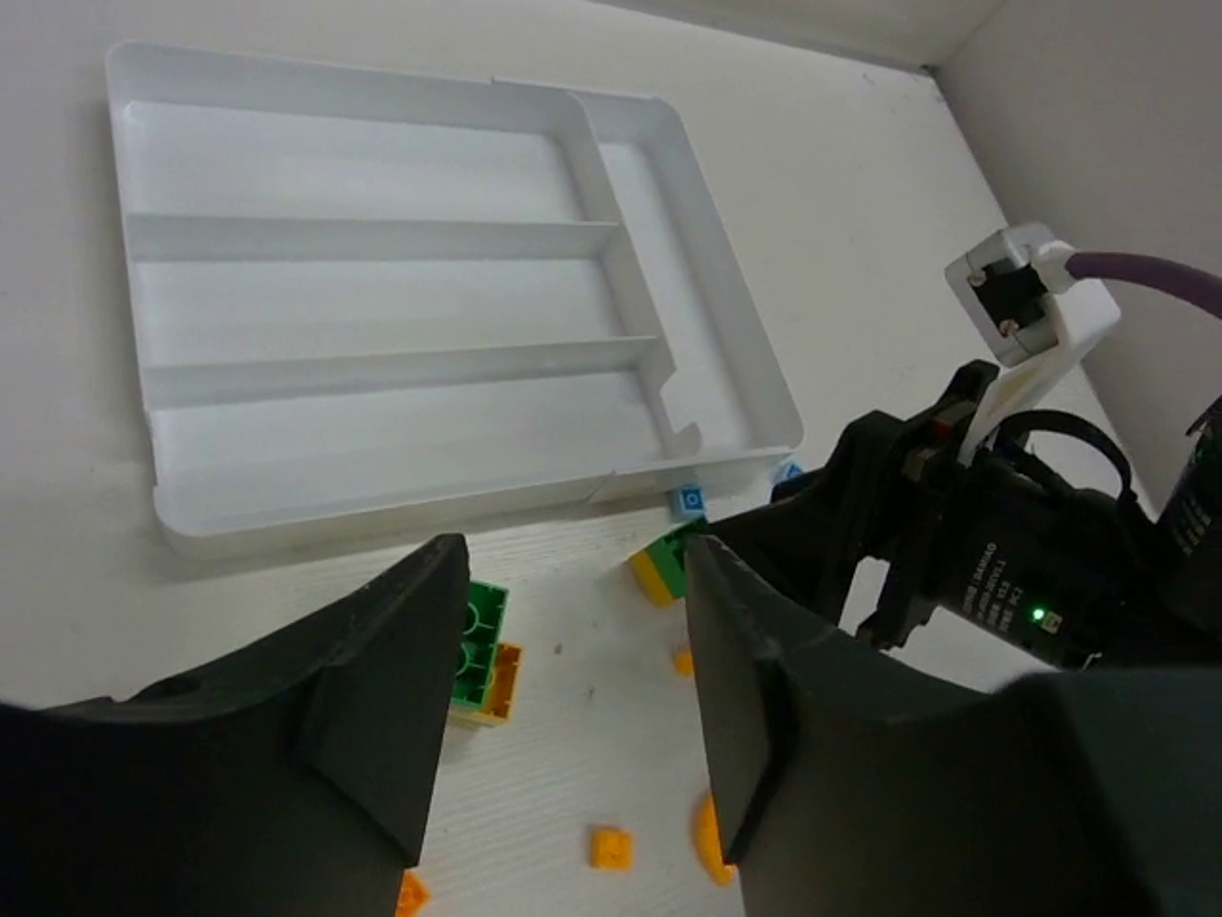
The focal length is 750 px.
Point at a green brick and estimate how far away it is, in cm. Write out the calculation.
Location: (485, 600)
Endpoints: (469, 706), (489, 586)
Span in pixels = √((489 - 469)² + (706 - 586)²) = 122 px
True span ≈ 4.6 cm
Depth = focal length × true span / span in pixels = 750 × 4.6 / 122 = 28.3 cm
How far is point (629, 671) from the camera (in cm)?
38.3
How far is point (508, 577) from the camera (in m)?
0.376
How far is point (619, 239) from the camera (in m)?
0.453
